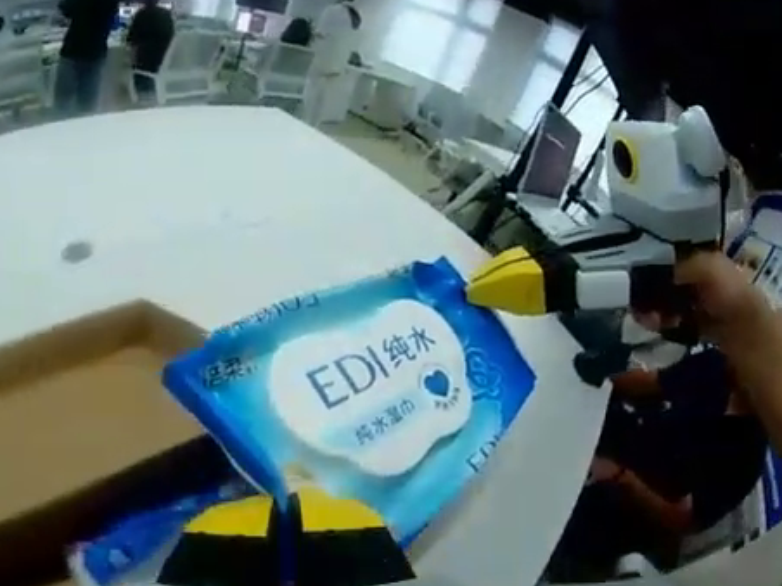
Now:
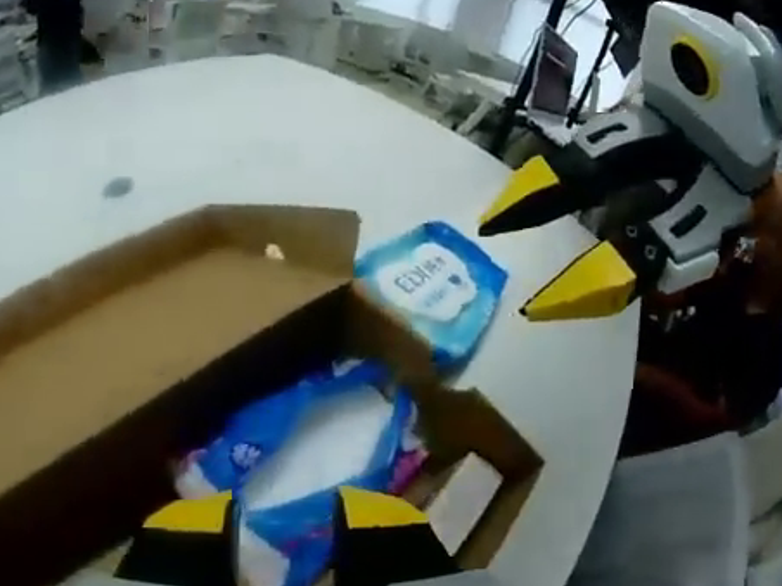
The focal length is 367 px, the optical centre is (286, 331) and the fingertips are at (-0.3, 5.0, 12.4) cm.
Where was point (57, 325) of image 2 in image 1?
out of view
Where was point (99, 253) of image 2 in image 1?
[35, 336]
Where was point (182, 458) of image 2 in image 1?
[73, 544]
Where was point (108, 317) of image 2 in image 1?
[37, 399]
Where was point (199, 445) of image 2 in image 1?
[89, 538]
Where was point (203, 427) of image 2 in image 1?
[93, 524]
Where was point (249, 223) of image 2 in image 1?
[163, 333]
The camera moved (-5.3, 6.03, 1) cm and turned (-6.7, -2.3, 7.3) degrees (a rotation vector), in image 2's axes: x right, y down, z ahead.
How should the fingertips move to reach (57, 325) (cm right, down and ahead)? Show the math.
In image 1: out of view, so can't triangulate
Estimated depth ~ 24.0 cm
Right of the camera ~ -17.4 cm
Down from the camera ~ -0.4 cm
Offset = (right, down, depth) - fingertips = (-17.4, -0.4, 24.0) - (-0.3, 5.0, 12.4) = (-17.1, -5.4, 11.6) cm
Between the fingers? no
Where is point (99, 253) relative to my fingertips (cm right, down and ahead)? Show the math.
In image 1: (35, 336)
Lens distortion: too large to triangulate
Estimated depth ~ 24.8 cm
Right of the camera ~ -14.2 cm
Down from the camera ~ -5.9 cm
Offset = (right, down, depth) - fingertips = (-14.2, -5.9, 24.8) - (-0.3, 5.0, 12.4) = (-13.9, -10.9, 12.4) cm
Between the fingers? no
